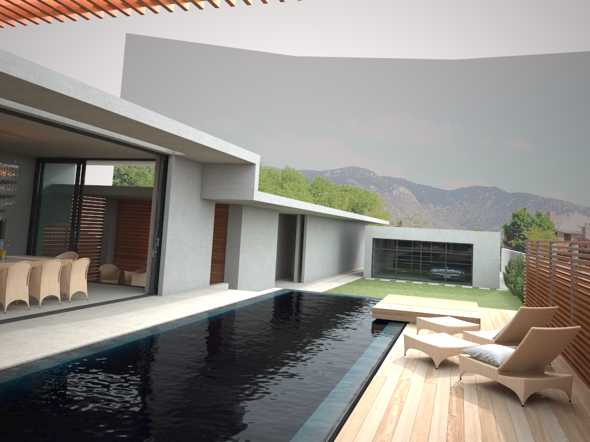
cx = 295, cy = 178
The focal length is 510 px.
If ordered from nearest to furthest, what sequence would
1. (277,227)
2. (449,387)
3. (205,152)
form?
(449,387) < (205,152) < (277,227)

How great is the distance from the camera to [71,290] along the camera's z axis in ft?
32.6

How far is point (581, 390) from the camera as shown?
19.5 feet

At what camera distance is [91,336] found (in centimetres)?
730

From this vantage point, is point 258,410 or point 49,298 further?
point 49,298

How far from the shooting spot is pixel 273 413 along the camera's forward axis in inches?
185

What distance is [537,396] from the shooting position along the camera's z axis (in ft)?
18.4

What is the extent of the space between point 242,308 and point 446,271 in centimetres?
1806

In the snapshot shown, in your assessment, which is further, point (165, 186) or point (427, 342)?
point (165, 186)

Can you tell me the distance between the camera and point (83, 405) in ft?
15.2

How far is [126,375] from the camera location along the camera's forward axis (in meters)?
5.58

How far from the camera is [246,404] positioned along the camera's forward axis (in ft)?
16.0

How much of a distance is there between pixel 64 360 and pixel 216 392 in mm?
2093

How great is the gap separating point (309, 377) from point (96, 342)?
10.3ft

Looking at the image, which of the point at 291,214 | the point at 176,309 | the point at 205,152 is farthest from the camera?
the point at 291,214

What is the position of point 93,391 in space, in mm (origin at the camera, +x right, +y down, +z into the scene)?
(-1978, 2098, 5001)

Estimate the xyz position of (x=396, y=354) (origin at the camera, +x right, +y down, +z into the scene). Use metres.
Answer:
(1.44, 2.50, 7.21)

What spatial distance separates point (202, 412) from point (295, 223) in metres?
20.9

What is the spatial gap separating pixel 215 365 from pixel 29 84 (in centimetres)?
410

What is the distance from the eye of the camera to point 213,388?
17.4ft

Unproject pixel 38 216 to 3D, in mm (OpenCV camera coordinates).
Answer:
(-7009, 1036, 13935)

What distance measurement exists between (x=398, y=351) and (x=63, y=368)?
4.46 metres

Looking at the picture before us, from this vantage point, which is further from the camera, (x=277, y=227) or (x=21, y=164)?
(x=277, y=227)
